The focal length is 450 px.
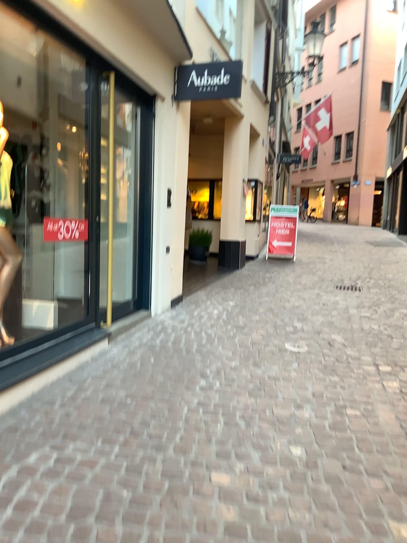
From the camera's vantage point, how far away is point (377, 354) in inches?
155

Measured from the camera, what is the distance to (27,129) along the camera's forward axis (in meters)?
3.40

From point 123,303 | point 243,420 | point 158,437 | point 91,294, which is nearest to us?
point 158,437

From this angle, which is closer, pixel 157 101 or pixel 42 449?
pixel 42 449

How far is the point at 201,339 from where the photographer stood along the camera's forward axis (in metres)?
4.06

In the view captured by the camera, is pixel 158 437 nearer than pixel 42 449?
No

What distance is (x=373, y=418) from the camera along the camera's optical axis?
2.76 meters

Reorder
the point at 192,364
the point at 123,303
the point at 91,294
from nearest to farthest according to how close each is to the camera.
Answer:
the point at 192,364 < the point at 91,294 < the point at 123,303

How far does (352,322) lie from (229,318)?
1329 millimetres

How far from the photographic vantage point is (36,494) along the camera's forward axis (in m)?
1.88

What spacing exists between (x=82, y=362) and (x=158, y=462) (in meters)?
1.33

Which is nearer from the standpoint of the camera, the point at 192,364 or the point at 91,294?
the point at 192,364

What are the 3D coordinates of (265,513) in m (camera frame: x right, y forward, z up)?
(0.26, 1.86, -1.03)

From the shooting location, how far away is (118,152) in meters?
4.02

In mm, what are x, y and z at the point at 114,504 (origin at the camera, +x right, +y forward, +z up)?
(-363, 1846, -985)

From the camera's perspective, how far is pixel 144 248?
187 inches

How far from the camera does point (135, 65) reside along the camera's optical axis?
389 cm

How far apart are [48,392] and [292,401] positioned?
1547mm

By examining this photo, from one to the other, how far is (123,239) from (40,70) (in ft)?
5.44

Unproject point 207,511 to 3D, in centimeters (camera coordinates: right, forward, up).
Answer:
(2, 185, -101)

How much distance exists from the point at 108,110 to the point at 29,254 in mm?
1365

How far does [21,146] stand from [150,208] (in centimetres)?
167

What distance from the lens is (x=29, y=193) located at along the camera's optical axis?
11.1 ft
